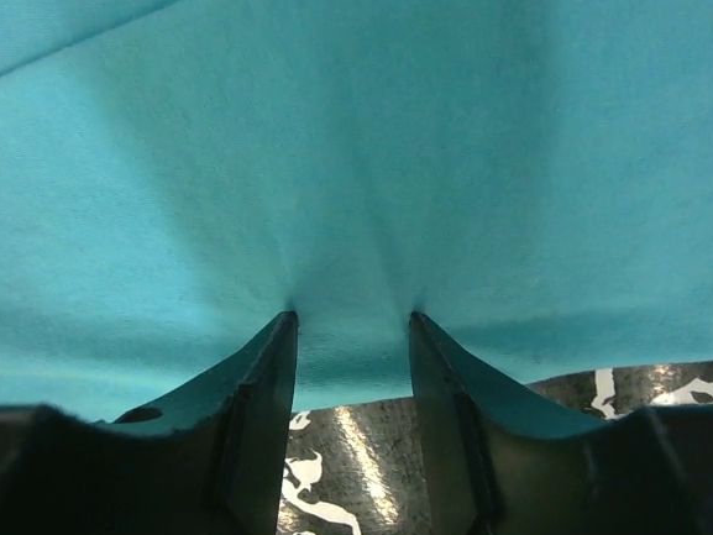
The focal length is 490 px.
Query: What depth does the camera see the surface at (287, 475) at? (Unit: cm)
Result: Around 19.2cm.
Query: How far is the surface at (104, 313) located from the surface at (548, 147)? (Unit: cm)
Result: Around 14.2cm.
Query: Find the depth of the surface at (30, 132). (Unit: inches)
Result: Around 5.1in.
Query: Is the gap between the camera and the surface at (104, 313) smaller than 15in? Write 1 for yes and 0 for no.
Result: 1
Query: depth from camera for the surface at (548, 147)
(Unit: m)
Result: Around 0.120m.
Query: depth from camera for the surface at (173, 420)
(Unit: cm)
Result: Around 7.0cm.
